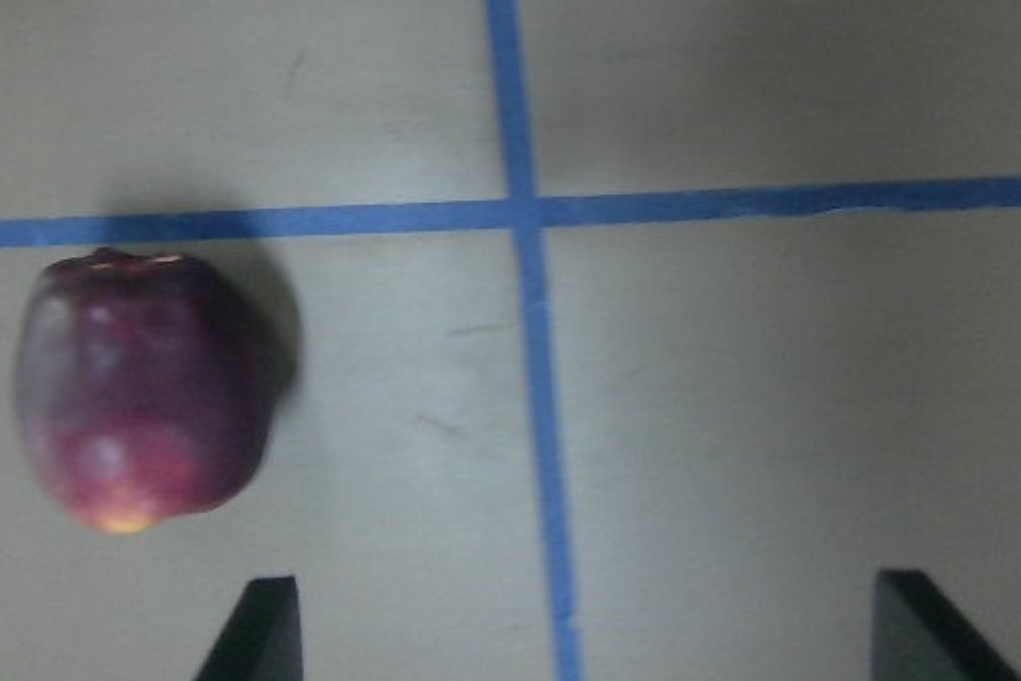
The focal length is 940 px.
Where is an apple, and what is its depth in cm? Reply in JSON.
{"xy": [152, 373], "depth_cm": 28.5}
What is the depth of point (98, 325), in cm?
28.4
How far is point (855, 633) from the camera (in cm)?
33.2
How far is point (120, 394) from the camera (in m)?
0.284
